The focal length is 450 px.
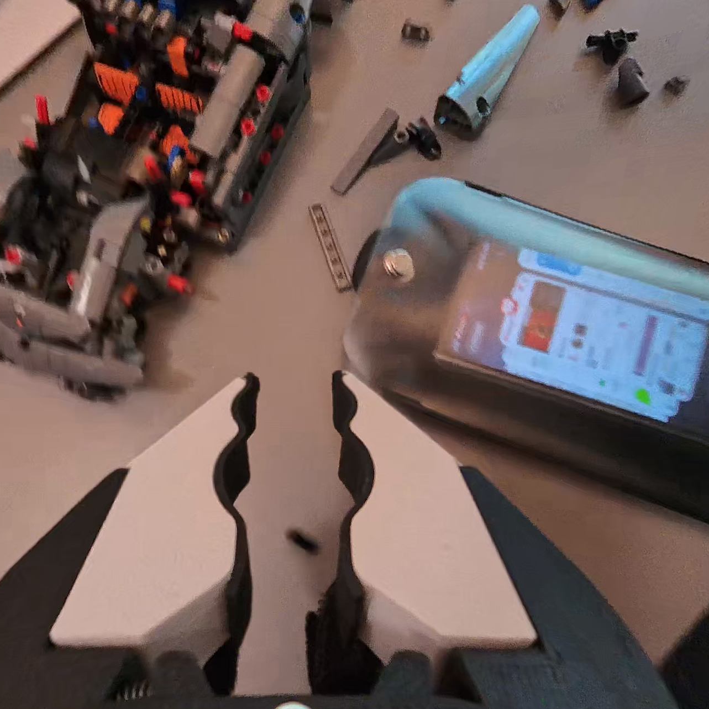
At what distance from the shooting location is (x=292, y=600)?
0.18 meters

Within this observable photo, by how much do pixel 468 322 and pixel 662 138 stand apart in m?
0.15

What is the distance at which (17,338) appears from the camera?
0.602 feet

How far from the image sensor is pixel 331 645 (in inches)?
6.96

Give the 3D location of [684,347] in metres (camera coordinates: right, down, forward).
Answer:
(0.139, 0.000, 0.215)

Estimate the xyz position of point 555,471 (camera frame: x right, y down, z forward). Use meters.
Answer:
(0.089, 0.055, 0.210)

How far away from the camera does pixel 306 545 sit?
0.608ft

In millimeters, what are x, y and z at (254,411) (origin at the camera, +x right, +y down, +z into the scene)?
(-30, 17, 127)

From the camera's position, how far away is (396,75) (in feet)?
0.89

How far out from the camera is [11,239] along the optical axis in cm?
18.9

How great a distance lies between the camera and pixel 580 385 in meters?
0.21

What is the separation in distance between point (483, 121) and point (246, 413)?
0.21 m

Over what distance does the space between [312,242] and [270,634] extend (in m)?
0.19

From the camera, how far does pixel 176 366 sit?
0.21 meters

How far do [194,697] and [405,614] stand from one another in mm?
31

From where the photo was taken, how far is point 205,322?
221 millimetres

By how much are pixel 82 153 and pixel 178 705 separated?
0.22 meters

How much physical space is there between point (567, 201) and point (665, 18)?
0.12 metres
